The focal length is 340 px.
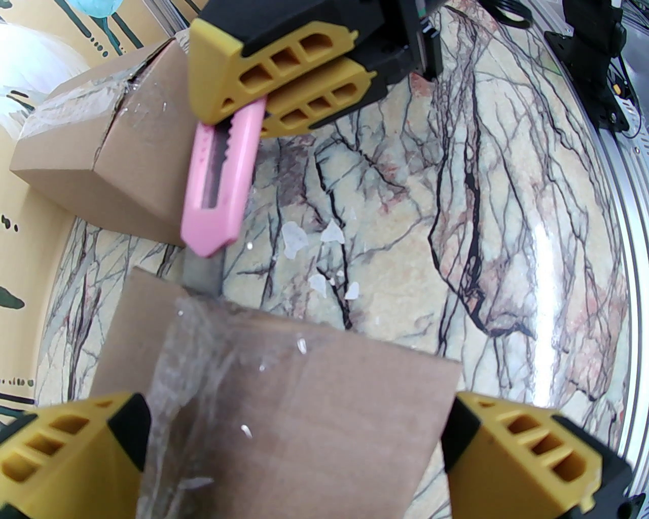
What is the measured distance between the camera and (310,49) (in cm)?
9.8

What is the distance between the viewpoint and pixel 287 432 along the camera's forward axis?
3.24 inches

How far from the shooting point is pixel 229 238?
11.3 cm

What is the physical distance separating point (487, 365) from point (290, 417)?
0.200 meters

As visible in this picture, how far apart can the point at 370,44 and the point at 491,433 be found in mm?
134

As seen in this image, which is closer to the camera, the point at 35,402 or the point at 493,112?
the point at 493,112

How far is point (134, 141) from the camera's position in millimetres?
214

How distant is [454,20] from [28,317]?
30.82 inches

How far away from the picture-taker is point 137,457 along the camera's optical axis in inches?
3.12

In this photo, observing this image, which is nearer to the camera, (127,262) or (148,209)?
(148,209)

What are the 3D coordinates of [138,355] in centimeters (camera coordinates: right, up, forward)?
(-5.6, -3.8, 10.6)

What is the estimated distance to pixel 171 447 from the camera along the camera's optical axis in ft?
0.289

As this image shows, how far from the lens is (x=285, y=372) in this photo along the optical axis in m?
0.089

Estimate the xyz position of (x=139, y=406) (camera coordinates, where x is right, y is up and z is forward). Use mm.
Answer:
(-47, -48, 87)

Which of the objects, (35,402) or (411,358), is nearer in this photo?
(411,358)

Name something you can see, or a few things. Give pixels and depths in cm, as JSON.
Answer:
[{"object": "pink utility knife", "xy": [217, 187], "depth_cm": 12.0}]

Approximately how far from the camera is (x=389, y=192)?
11.58 inches

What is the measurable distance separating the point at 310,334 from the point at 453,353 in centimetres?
18.5
